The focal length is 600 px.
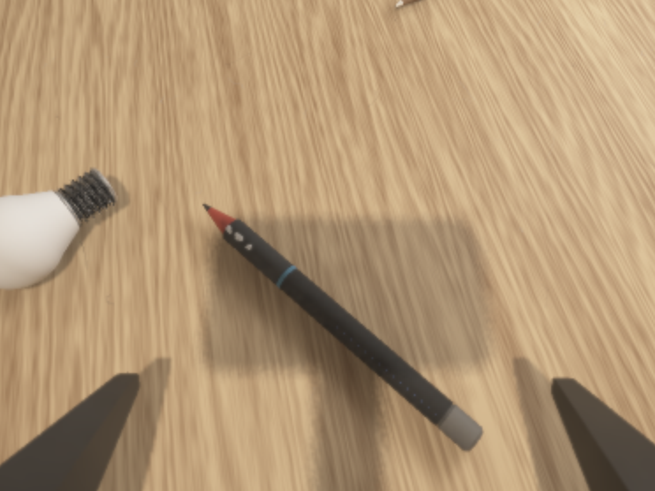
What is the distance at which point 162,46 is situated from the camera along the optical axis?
238 mm

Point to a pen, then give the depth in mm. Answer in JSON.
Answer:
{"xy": [351, 331], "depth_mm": 180}

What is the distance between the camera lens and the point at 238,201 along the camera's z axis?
0.207 metres

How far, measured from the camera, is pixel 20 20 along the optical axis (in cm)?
23.9

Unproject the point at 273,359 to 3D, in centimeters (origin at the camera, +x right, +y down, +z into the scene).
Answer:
(-1.6, 3.3, 18.3)

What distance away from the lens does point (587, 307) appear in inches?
7.85

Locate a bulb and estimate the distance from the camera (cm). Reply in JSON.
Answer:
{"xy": [30, 231], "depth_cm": 16.9}

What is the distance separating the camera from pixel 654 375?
7.49 inches

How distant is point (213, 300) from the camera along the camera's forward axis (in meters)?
0.190

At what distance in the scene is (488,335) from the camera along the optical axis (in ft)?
0.630

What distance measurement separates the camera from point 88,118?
21.9 centimetres

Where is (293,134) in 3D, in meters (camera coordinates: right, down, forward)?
(-0.013, -0.042, 0.223)
